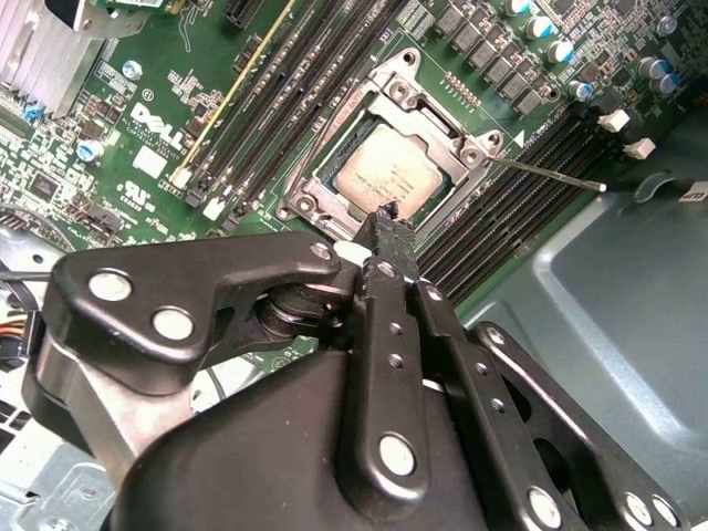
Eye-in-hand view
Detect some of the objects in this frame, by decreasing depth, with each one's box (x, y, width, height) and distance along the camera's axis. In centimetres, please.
1. metal CPU socket: [334, 124, 110, 95]; 20.8 cm
2. cylindrical capacitor: [76, 139, 29, 25]; 20.3 cm
3. cylindrical capacitor: [568, 81, 25, 21]; 19.4 cm
4. black memory slot: [239, 0, 166, 207]; 19.2 cm
5. cylindrical capacitor: [650, 74, 30, 21]; 19.2 cm
6. cylindrical capacitor: [638, 58, 32, 22]; 19.1 cm
7. black memory slot: [229, 0, 146, 189]; 19.0 cm
8. cylindrical capacitor: [656, 15, 22, 23]; 18.8 cm
9. cylindrical capacitor: [546, 40, 28, 23]; 18.6 cm
10. cylindrical capacitor: [525, 15, 28, 24]; 18.1 cm
11. silver metal heatsink: [0, 0, 148, 116]; 18.1 cm
12. green computer motherboard: [0, 0, 708, 311]; 17.8 cm

